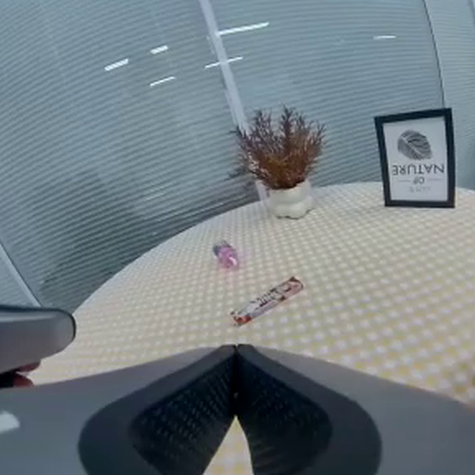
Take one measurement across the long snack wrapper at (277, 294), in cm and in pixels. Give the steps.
Physical size ≈ 11.8 cm
Opposite edges: (235, 321), (300, 280)
Size in the image = √((300 − 235)² + (321 − 280)²) = 77 px
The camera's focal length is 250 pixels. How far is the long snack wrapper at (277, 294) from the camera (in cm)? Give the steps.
Distance from the camera = focal length × physical size ÷ size in the image = 250 × 11.8 ÷ 77 = 38.3 cm
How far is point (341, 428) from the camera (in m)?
0.05
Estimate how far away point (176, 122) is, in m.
0.80
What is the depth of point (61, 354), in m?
0.37
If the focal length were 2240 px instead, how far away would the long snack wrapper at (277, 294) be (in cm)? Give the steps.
Distance from the camera = focal length × physical size ÷ size in the image = 2240 × 11.8 ÷ 77 = 343.3 cm
